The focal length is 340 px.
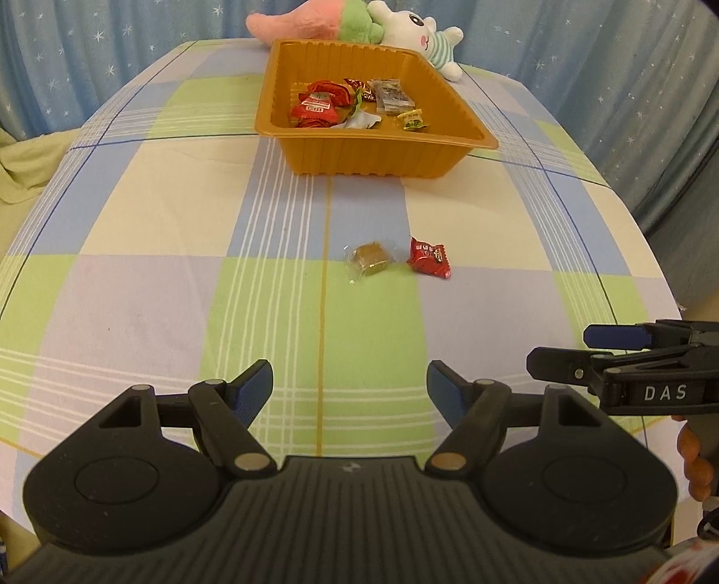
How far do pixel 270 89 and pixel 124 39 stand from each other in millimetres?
714

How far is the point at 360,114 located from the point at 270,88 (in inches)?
4.10

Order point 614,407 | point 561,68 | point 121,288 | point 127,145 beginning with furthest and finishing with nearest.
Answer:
point 561,68
point 127,145
point 121,288
point 614,407

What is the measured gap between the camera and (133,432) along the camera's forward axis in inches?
2.39

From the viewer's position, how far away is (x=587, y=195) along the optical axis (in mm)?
379

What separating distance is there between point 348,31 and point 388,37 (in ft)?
0.24

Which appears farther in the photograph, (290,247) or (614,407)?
(290,247)

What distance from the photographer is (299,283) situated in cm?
24.2

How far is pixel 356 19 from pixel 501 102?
0.968ft

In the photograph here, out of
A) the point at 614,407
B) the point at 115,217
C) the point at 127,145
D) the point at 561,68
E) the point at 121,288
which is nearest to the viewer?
the point at 614,407

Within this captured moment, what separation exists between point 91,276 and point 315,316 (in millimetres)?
192

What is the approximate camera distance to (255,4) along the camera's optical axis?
0.53m

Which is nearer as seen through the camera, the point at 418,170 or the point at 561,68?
the point at 418,170

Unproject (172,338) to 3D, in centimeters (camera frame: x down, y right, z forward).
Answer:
(3.6, -12.1, 20.4)

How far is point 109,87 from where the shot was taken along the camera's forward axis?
61.4 centimetres

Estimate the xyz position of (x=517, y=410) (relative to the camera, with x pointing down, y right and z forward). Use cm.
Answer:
(3.7, 4.8, 8.4)

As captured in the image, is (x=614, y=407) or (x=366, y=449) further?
(x=366, y=449)

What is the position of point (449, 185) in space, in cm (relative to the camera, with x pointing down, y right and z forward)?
(-10.3, 10.3, 33.0)

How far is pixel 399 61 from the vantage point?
408 millimetres

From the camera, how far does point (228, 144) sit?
324mm

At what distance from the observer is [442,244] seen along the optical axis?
10.68 inches

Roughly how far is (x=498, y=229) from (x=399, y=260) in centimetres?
11.8

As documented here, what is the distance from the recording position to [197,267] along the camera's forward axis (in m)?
0.24
